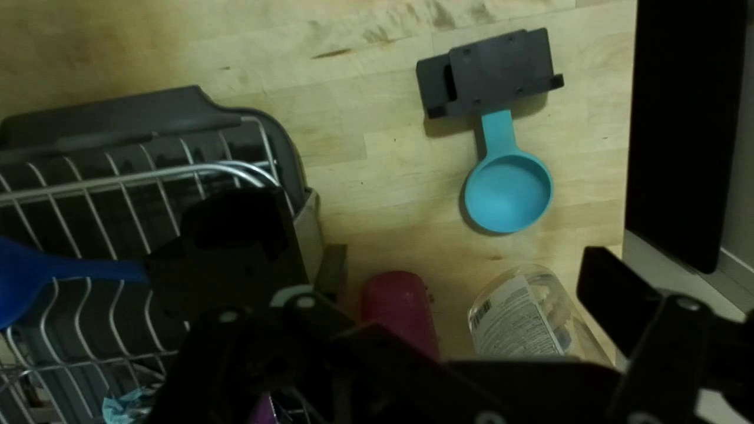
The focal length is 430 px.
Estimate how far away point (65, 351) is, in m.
0.413
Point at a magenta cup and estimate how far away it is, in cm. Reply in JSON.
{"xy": [397, 308], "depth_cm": 37.3}
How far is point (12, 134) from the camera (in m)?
0.367
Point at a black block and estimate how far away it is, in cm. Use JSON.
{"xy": [236, 252], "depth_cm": 23.5}
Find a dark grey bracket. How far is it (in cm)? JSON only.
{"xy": [495, 73], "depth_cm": 31.3}
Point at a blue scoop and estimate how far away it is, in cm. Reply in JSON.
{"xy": [508, 191], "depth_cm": 38.2}
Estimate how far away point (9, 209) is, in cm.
35.4
